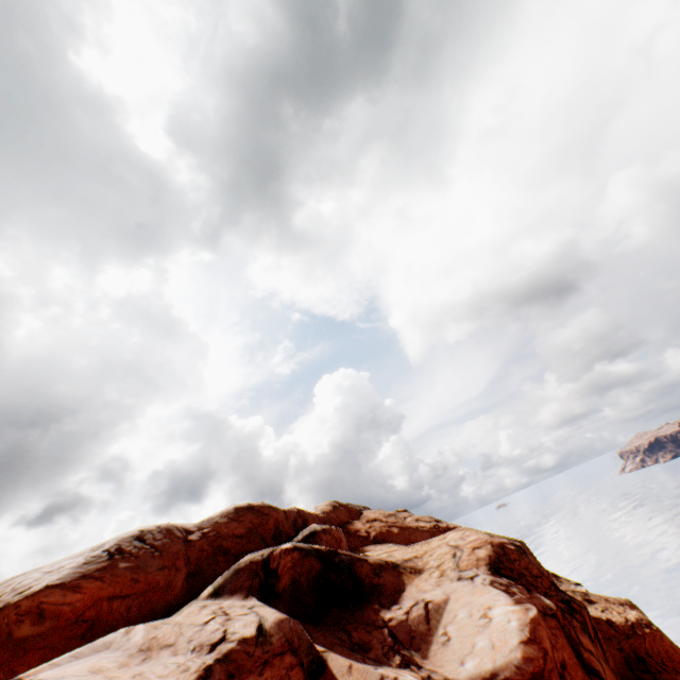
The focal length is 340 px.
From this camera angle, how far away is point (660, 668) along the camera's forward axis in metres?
20.3

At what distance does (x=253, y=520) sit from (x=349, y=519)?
12.9 meters

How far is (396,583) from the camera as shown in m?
20.2

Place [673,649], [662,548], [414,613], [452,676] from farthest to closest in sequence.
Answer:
[662,548]
[673,649]
[414,613]
[452,676]

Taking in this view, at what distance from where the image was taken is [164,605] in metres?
19.6

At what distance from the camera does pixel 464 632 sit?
15.4m

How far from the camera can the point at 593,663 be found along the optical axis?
619 inches

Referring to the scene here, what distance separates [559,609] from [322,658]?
12.4 metres

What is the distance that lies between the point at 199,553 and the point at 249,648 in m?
10.7

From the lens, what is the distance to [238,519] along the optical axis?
2505 cm

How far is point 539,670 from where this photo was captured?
12.8m

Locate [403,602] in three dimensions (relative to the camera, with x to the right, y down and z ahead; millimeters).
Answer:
(3385, 14079, 18203)

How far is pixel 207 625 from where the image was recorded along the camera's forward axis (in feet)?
47.3

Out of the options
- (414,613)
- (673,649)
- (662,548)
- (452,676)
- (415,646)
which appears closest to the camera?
(452,676)

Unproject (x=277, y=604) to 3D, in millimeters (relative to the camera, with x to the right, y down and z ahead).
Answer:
(-3231, 13723, 17672)

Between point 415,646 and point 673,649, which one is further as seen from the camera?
point 673,649

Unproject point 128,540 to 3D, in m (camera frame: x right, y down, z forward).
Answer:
(-13.25, 12.52, 21.25)

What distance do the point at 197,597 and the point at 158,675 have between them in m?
7.85

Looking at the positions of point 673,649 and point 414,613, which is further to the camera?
point 673,649

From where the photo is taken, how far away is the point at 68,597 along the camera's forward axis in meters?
16.8

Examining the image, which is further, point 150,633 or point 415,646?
point 415,646

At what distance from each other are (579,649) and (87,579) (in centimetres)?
2460

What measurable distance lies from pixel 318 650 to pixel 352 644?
2054mm
